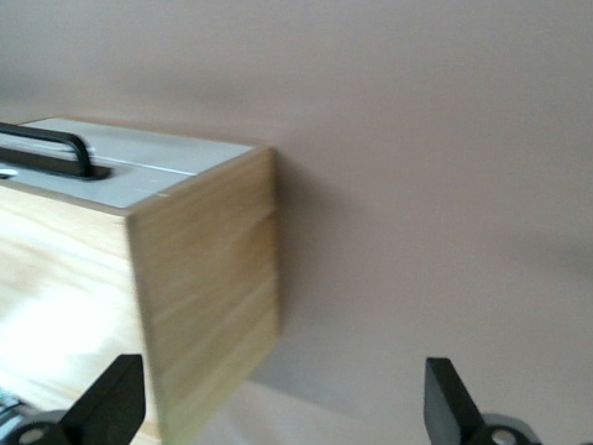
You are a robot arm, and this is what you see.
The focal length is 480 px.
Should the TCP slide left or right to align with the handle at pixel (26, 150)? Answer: Left.
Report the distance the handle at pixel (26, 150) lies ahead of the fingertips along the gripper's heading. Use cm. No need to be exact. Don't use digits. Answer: Thirty-three centimetres.
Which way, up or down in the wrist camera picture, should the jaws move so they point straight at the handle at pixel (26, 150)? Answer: Up.
